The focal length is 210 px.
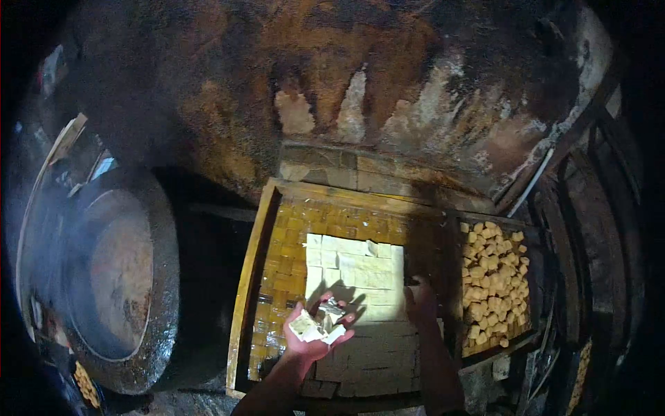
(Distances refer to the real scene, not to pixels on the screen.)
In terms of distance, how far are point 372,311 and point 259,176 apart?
36.06 inches

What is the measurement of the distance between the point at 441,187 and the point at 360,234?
559mm

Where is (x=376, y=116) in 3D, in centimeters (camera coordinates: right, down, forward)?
(16.4, -36.6, 76.2)

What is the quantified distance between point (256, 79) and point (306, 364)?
2.847ft

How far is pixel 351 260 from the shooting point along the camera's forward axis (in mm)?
549

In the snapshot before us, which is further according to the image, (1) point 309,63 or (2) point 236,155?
(2) point 236,155

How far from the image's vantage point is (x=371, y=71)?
1.954ft

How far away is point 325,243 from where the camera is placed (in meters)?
0.559

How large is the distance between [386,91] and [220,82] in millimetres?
626

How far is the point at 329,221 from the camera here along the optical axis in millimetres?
612

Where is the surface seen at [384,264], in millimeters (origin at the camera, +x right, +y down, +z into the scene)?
(139, 146, 560)

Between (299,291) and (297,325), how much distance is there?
15.1 centimetres

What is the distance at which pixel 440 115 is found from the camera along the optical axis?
2.344ft

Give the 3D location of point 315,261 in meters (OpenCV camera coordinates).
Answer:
(-0.046, 0.128, 0.528)

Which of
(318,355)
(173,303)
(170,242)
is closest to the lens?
(318,355)

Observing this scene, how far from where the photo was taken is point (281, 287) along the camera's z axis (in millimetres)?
505

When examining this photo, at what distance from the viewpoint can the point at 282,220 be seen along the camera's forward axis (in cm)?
58.8

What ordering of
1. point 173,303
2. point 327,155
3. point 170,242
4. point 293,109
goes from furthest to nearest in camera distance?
point 327,155, point 293,109, point 170,242, point 173,303

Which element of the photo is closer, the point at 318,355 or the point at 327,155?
the point at 318,355

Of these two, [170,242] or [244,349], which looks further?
[170,242]

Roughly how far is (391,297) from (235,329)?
15.66 inches

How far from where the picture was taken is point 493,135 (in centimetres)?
75.3

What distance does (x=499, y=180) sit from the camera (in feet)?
3.291
